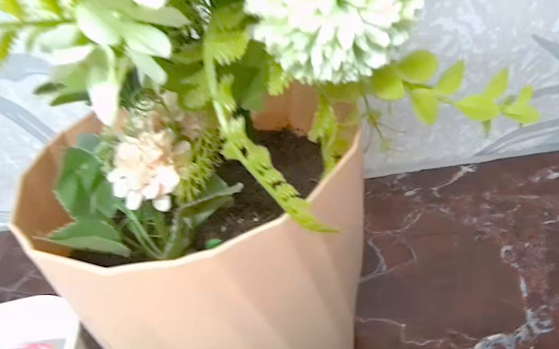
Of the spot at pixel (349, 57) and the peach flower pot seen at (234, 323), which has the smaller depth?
The spot at pixel (349, 57)

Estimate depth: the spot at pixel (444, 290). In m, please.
0.389 metres

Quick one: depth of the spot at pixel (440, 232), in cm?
44.1 centimetres

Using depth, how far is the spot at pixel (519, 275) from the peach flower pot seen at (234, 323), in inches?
10.6 inches

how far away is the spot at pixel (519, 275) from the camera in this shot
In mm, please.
383 millimetres

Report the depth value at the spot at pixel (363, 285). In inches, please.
16.3 inches

